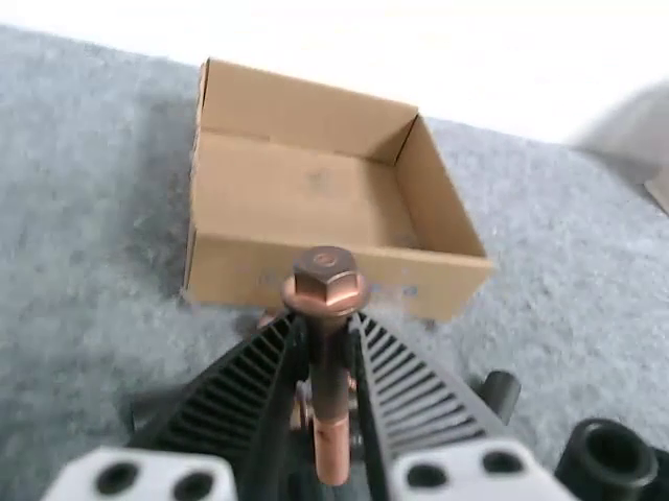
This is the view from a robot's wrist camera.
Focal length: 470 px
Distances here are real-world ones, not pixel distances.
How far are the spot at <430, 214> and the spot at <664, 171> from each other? roughly 342 millimeters
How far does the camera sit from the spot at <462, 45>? roughly 419 millimeters
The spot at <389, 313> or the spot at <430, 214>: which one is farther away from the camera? the spot at <430, 214>
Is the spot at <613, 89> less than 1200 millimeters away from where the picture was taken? yep
